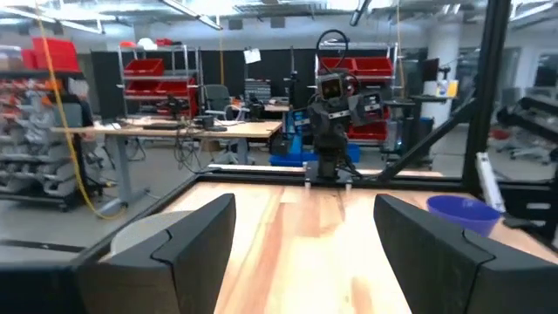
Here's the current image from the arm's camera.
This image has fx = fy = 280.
### The spot at pixel (x=174, y=241) is less than 3 centimeters from camera, true? Return a boolean.
false

### Estimate the distance between the camera and the spot at pixel (x=319, y=219). Roughly is fine.
57 centimeters

### I'd like the distance from the camera to the spot at pixel (x=354, y=218). Roughly is fine.
57 centimeters

### closer to camera: the spot at pixel (x=493, y=14) or the spot at pixel (x=449, y=44)?
the spot at pixel (x=493, y=14)

### Which sits in front relative to the camera, the spot at pixel (x=479, y=82) or the spot at pixel (x=140, y=53)?
the spot at pixel (x=479, y=82)

